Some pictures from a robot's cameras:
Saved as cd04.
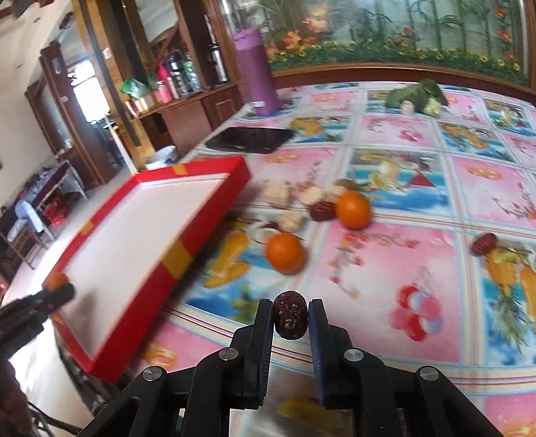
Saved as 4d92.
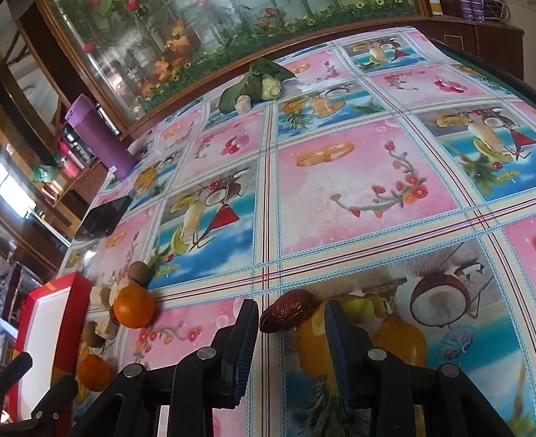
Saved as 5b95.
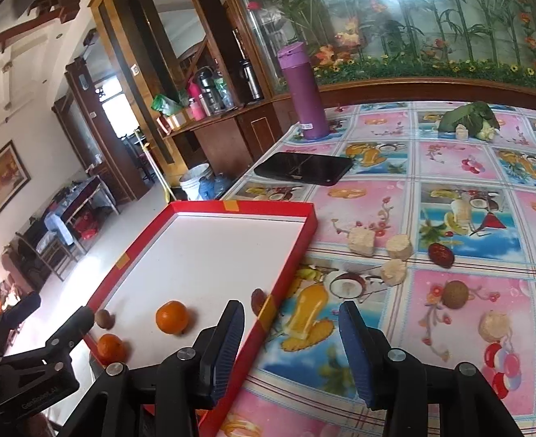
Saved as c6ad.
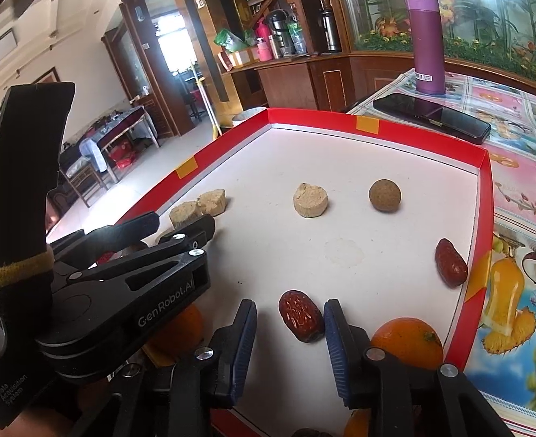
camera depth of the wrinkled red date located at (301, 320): 10.9 cm
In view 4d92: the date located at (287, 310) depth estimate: 12.0 cm
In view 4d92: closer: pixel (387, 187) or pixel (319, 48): pixel (387, 187)
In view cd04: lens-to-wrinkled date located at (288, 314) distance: 11.2 cm
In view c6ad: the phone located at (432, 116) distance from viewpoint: 25.2 cm
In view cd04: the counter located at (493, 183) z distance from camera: 21.2 cm
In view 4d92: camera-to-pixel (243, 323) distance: 9.6 cm
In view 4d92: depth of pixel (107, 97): 114.3 cm
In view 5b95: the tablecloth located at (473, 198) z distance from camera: 22.8 cm
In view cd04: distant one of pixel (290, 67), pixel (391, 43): pixel (290, 67)
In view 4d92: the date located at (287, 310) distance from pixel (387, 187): 10.9 cm
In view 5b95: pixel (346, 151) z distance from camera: 43.4 cm
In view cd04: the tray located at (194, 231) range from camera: 21.4 cm
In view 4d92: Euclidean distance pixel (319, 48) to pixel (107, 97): 136.1 cm
